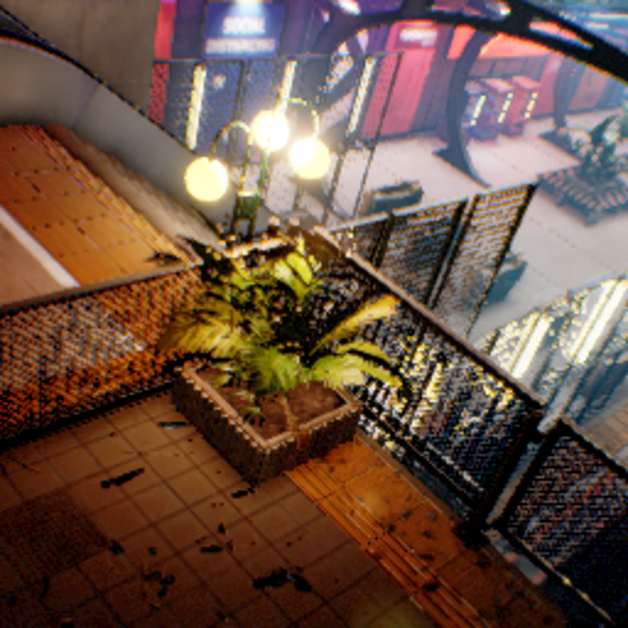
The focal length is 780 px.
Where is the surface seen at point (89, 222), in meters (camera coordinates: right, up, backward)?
(-2.21, 0.85, -8.16)

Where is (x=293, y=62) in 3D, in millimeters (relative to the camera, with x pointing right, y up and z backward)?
(-400, 5347, -18270)

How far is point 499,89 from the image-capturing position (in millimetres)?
30843

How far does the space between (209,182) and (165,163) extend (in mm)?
5769

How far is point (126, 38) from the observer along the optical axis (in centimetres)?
1499

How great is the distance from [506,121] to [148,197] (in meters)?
26.0

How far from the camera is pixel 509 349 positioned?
65.6 ft

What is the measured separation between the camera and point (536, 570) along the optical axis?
14.0 meters

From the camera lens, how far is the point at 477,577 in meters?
5.47

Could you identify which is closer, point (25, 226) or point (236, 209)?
point (236, 209)

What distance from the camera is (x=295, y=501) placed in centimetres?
570

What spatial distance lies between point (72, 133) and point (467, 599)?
710cm

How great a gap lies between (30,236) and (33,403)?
281 centimetres

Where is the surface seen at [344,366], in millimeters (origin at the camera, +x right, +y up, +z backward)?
(225, -402, -5496)

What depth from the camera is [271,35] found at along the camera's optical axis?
2283 centimetres

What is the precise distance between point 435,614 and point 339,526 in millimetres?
942

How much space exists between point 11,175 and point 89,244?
1.38 meters

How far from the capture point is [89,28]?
14413mm

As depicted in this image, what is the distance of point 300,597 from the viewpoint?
16.4 ft

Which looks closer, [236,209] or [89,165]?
[236,209]

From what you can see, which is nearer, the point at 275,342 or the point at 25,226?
the point at 275,342

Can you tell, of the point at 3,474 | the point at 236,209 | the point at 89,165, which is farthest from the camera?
the point at 89,165

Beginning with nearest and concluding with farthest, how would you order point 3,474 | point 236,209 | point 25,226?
point 3,474
point 236,209
point 25,226
